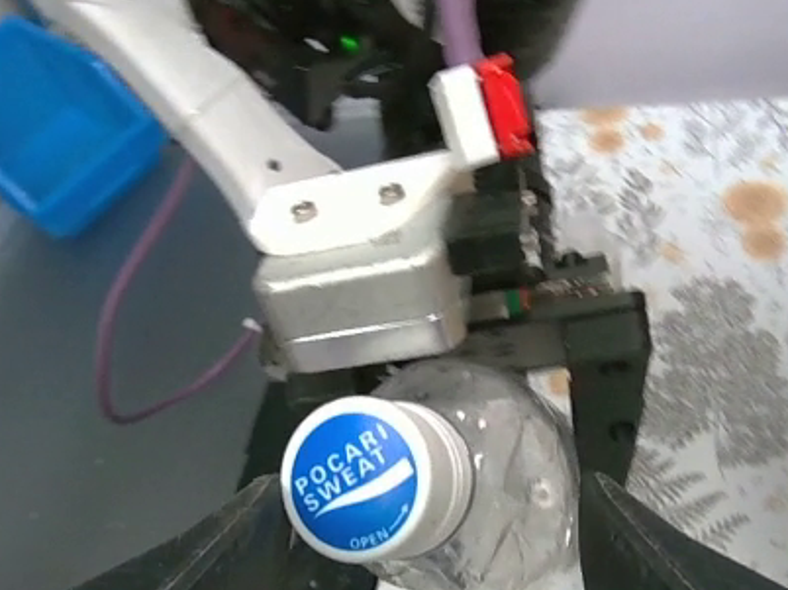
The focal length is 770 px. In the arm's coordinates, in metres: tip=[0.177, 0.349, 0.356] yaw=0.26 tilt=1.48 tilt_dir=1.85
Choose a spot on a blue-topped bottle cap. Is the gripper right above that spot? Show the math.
Blue-topped bottle cap: pixel (373, 471)
Going straight down, the gripper lands at: (434, 491)
Gap right in the picture ~ -0.007 m
Gap up in the picture ~ -0.004 m
Picture right, in the arm's axes = (cos(yaw), sin(yaw)) = (cos(0.26), sin(0.26)) = (0.966, 0.257)
Picture up, in the arm's axes = (-sin(yaw), cos(yaw)) = (-0.257, 0.966)
Move = gap right * picture right + gap up * picture up = -0.007 * (0.966, 0.257) + (-0.004) * (-0.257, 0.966) = (-0.006, -0.006) m
Goal = tip + move = (0.177, 0.349) + (-0.006, -0.006) = (0.171, 0.343) m
Length of the move = sqrt((-0.006)**2 + (-0.006)**2) = 0.008 m
Lined up (within 0.02 m)? 0.008 < 0.02, so yes
